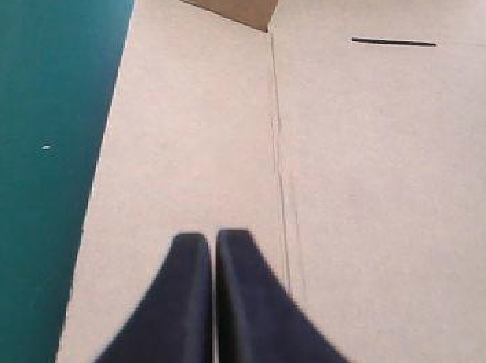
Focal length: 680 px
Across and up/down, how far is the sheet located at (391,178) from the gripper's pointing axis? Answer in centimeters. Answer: right by 10.5, down by 10.4
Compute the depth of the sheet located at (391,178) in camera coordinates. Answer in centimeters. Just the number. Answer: 38.5
